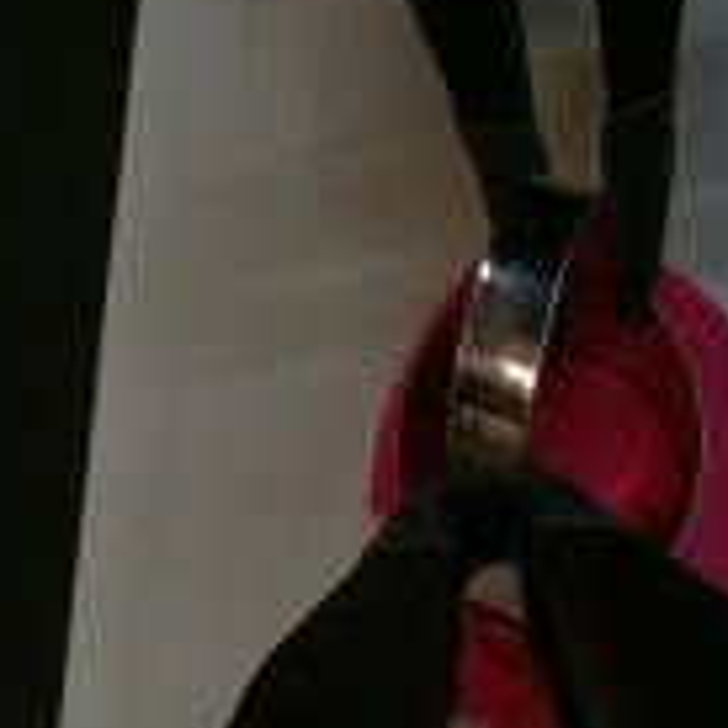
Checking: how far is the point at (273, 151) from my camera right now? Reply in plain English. The range from the camera to the point at (273, 151) is 22 centimeters.
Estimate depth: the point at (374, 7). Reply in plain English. The point at (374, 7) lies at roughly 23 centimeters from the camera.
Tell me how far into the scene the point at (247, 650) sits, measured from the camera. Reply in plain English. In camera coordinates, the point at (247, 650) has a depth of 18 centimeters.
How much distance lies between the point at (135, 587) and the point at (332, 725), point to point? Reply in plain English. In the real scene, the point at (135, 587) and the point at (332, 725) are separated by 13 centimeters, point to point.
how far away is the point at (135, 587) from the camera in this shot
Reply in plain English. By my estimate, the point at (135, 587) is 19 centimeters from the camera.
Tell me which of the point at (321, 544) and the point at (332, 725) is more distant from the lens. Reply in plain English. Of the two, the point at (321, 544) and the point at (332, 725), the farther is the point at (321, 544).
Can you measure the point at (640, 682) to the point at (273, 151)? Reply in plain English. The actual distance between the point at (640, 682) and the point at (273, 151) is close to 17 centimeters.
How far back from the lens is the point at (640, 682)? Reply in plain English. Relative to the camera, the point at (640, 682) sits at a depth of 8 centimeters.
